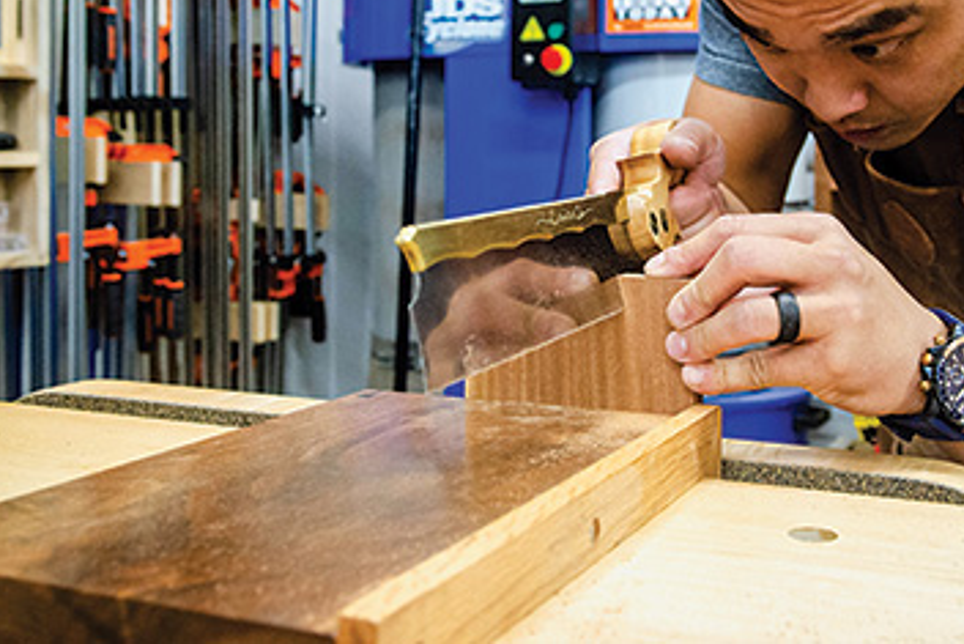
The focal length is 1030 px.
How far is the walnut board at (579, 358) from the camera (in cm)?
98.4
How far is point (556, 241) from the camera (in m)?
0.982
